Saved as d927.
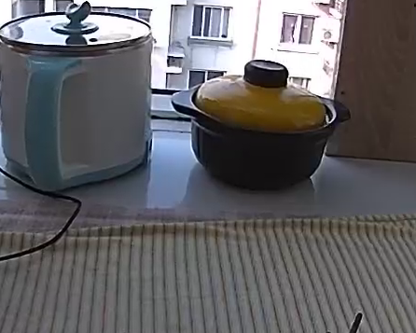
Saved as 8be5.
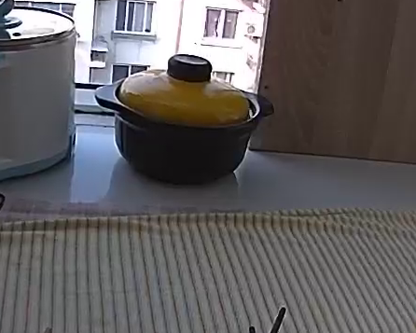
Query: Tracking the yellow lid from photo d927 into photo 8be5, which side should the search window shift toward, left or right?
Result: left
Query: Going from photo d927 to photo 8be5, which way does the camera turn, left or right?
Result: right
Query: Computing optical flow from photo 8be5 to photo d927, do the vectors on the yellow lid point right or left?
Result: right
